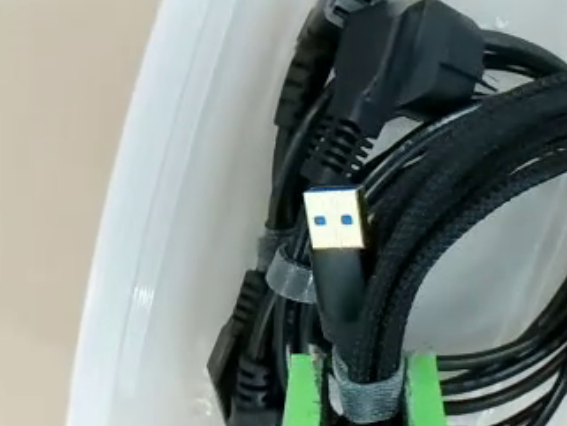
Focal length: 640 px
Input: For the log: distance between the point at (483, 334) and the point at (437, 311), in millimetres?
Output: Best guess: 26 mm.
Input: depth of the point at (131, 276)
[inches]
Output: 5.3 in.
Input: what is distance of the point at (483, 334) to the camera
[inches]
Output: Maybe 10.6 in.
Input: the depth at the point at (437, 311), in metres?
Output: 0.265 m or so.
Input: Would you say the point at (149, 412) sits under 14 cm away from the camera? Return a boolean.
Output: False
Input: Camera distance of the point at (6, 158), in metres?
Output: Close to 0.244 m.
